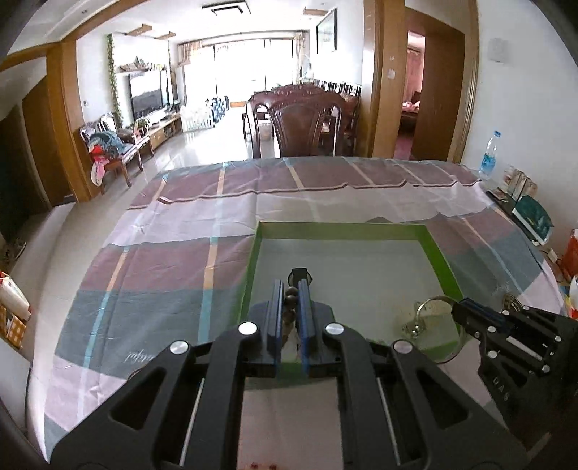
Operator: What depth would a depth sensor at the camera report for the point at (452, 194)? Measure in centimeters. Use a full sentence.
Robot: The point at (452, 194) appears at a camera distance of 54.8 cm.
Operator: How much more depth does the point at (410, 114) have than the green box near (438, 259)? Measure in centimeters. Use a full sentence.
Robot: The offset in depth of the point at (410, 114) relative to the green box near (438, 259) is 359.6 cm.
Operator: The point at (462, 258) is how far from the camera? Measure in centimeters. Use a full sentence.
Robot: From where the picture was taken, the point at (462, 258) is about 34.7 cm away.
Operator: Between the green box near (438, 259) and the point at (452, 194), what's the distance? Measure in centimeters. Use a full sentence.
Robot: Measured point to point, the green box near (438, 259) and the point at (452, 194) are 42.3 cm apart.
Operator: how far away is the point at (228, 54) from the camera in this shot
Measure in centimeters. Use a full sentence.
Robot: Along the camera's viewing axis, the point at (228, 54) is 394.8 cm out.
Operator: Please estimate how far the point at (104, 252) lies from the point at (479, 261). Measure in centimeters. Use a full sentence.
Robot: The direct distance between the point at (104, 252) and the point at (479, 261) works out to 80.6 cm.
